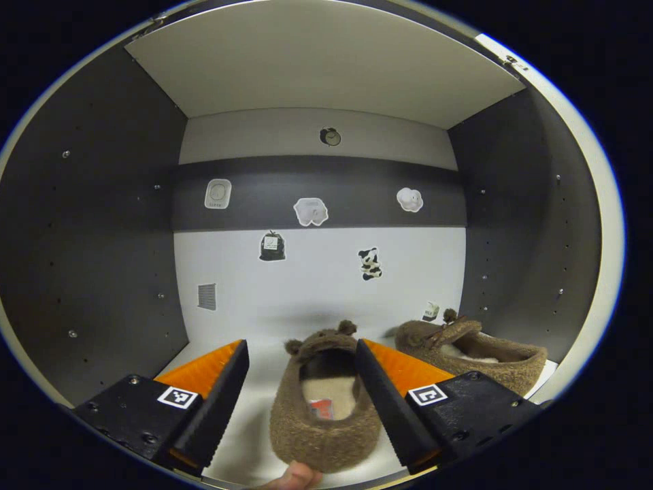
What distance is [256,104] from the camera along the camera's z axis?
0.260 metres

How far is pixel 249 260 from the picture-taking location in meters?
0.274

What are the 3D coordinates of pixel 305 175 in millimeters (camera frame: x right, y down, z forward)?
(-27, -109, 283)

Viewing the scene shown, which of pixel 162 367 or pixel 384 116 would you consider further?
pixel 384 116

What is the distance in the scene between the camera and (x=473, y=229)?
0.327 metres

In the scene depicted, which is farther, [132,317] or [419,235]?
[419,235]

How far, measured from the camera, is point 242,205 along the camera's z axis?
267 millimetres

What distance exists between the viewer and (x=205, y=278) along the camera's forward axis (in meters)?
0.261

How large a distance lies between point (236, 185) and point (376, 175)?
0.202 metres

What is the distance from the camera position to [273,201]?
27.6 centimetres

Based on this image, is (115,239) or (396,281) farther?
(396,281)

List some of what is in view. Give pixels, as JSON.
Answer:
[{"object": "white cabinet shelf", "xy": [246, 449]}, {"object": "brown fuzzy slipper", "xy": [324, 408]}]

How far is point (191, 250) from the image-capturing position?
255 millimetres

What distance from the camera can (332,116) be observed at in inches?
11.32

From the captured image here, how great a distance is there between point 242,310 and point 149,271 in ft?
0.462

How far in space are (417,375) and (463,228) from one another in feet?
1.163

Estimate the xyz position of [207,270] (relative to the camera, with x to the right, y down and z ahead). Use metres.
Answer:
(-0.161, 0.040, 0.261)

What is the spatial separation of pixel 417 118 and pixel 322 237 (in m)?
0.308
